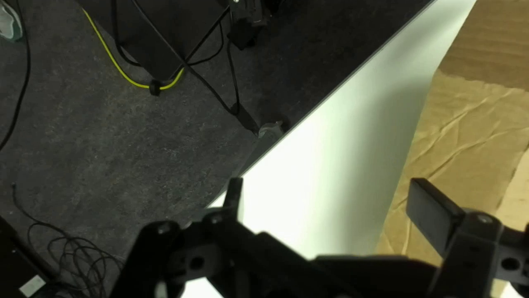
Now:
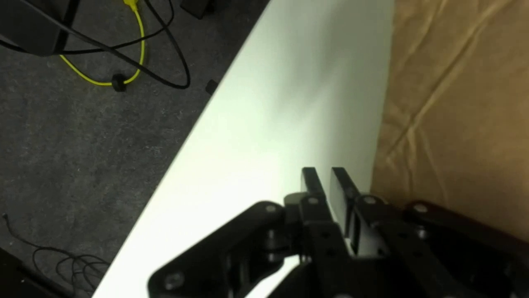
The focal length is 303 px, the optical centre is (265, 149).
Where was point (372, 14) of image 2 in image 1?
[399, 112]
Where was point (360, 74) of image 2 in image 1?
[383, 146]
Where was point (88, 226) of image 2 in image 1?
[90, 211]
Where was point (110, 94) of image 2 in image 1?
[144, 95]
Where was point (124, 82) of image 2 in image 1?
[160, 88]
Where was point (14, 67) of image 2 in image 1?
[63, 54]
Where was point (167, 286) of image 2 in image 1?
on the gripper
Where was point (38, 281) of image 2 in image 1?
[27, 254]
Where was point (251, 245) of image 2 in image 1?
on the gripper
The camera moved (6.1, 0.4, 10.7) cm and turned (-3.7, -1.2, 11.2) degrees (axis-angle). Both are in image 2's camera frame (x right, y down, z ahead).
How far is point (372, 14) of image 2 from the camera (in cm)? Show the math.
Same point in image 1: (399, 112)
Lens distortion: small
Corrected for the turn = (399, 112) rotated by (3.7, 1.2, -11.2) degrees = (396, 65)
Disparity in y = 65 - 14 = 51 px
Pixels from centre = 65 - 149 = -84 px
Depth = (focal length * move down - pixels from centre * move ahead) / disparity = (303 * 0.4 - (-84) * 10.7) / 51 = (121.2 - (-898.8)) / 51 = 1020 / 51 = 20.0 cm
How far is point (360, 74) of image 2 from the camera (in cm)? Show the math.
Same point in image 1: (383, 146)
Lens distortion: small
Corrected for the turn = (383, 146) rotated by (3.7, 1.2, -11.2) degrees = (386, 103)
Disparity in y = 103 - 74 = 29 px
Pixels from centre = 103 - 149 = -46 px
Depth = (focal length * move down - pixels from centre * move ahead) / disparity = (303 * 0.4 - (-46) * 10.7) / 29 = (121.2 - (-492.2)) / 29 = 613.4 / 29 = 21.2 cm
